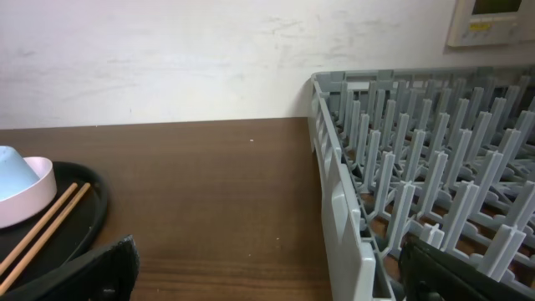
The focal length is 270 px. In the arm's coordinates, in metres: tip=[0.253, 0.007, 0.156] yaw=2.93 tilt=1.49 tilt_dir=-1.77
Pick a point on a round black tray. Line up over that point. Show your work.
Round black tray: pixel (68, 245)
Spot straight below the gripper: below the image
Offset right in the image ≈ -0.247 m
Offset up in the image ≈ 0.156 m
Image right, in the arm's axes = (cos(yaw), sin(yaw)) = (cos(2.93), sin(2.93)) = (-0.978, 0.210)
Image up, in the arm's axes = (-sin(yaw), cos(yaw)) = (-0.210, -0.978)
Move = offset right × image right + offset up × image up = -0.247 × (-0.978, 0.210) + 0.156 × (-0.210, -0.978) = (0.209, -0.204) m
Goal = tip + move = (0.253, 0.007) + (0.209, -0.204) = (0.462, -0.197) m
Length of the move = √(0.209² + (-0.204)²) = 0.292 m
Lined up already (within 0.02 m)? 0.292 ≥ 0.02, so no
